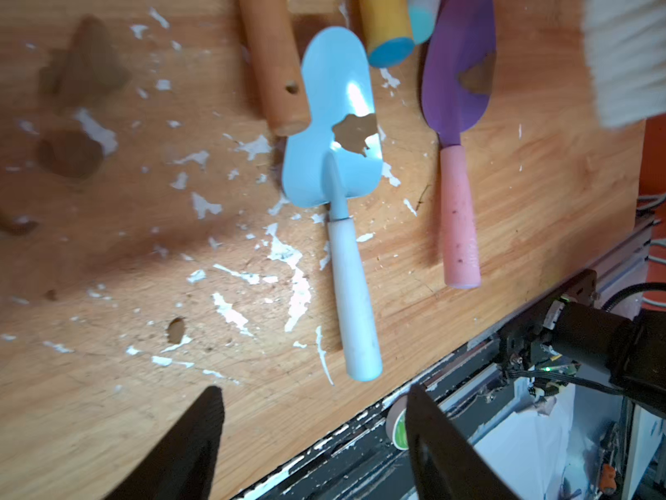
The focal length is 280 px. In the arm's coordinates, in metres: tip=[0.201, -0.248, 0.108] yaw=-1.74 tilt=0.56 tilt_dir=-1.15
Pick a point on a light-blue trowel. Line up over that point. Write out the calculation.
Light-blue trowel: pixel (332, 129)
Spot straight below the gripper: (243, 305)
Offset right in the picture ≈ 0.058 m
Offset up in the picture ≈ 0.101 m
Picture right, in the arm's axes = (cos(yaw), sin(yaw)) = (cos(-1.74), sin(-1.74)) = (-0.168, -0.986)
Picture up, in the arm's axes = (-sin(yaw), cos(yaw)) = (0.986, -0.168)
Move = offset right · picture right + offset up · picture up = 0.058 · (-0.168, -0.986) + 0.101 · (0.986, -0.168) = (0.090, -0.074) m
New position = tip + move = (0.201, -0.248) + (0.090, -0.074) = (0.291, -0.322) m
Distance to move = √(0.090² + (-0.074)²) = 0.117 m
Already lined up (within 0.02 m)? 0.117 ≥ 0.02, so no
